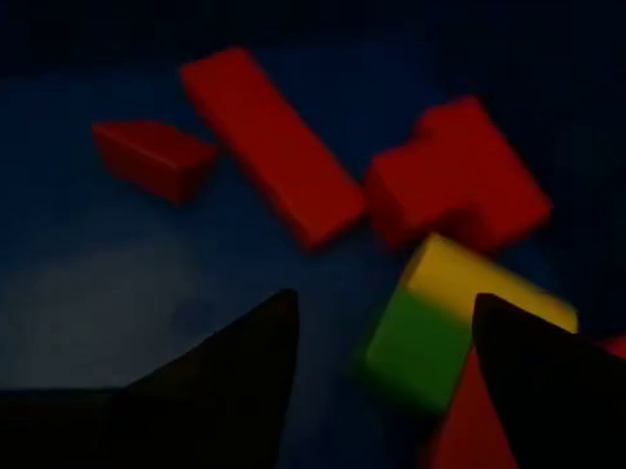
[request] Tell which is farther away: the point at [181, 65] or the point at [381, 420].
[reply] the point at [181, 65]
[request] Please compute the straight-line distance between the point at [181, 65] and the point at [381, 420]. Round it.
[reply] 17 centimeters
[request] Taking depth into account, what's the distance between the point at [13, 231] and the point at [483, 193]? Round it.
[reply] 17 centimeters
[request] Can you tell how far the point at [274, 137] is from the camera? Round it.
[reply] 17 centimeters
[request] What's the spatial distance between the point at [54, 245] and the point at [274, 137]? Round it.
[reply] 9 centimeters
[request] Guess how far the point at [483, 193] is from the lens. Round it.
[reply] 15 centimeters
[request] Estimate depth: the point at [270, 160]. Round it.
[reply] 16 centimeters
